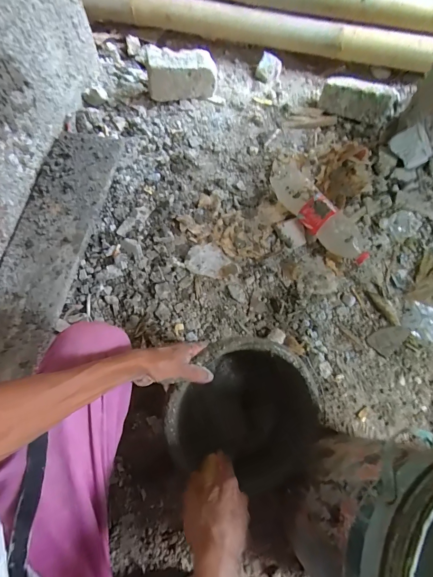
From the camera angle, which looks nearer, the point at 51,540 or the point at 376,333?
the point at 51,540

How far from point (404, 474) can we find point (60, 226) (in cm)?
80.2

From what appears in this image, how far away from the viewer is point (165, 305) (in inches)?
30.62

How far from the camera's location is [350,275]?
81.5 cm

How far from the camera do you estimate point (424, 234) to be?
34.45 inches

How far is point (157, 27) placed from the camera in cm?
107.2

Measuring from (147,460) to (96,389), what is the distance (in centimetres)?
33.5

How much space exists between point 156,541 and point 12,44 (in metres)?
1.070

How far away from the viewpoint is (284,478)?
526 millimetres

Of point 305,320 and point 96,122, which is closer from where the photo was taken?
point 305,320

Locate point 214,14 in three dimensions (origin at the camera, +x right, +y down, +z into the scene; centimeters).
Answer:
(-0.5, -85.0, 98.3)

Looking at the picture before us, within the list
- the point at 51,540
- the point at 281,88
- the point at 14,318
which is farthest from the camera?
the point at 281,88

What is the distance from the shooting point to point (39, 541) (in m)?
0.364

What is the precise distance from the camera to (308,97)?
101.3 cm

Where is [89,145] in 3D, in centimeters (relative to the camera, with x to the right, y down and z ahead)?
(-33.2, -37.2, 82.7)

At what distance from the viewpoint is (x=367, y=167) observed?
2.981 ft

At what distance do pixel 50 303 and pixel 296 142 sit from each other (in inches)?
31.52

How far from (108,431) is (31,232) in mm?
549

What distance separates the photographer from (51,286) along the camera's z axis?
2.366 feet

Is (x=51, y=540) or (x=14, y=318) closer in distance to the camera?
(x=51, y=540)

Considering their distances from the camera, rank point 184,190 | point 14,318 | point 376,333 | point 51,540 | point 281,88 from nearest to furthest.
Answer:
point 51,540, point 14,318, point 376,333, point 184,190, point 281,88

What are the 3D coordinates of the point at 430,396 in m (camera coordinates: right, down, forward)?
(0.490, 0.248, 0.726)

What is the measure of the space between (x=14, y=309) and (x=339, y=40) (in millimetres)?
1142
